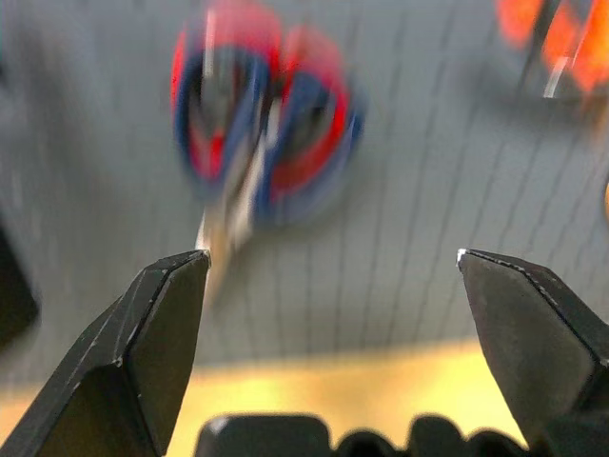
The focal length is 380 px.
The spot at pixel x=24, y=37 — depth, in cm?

Approximately 17.4 cm.

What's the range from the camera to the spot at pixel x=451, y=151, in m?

The depth is 0.226 m.

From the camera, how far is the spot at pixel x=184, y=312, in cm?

I'd say 8.5 cm.

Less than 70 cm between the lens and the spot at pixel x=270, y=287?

Yes.

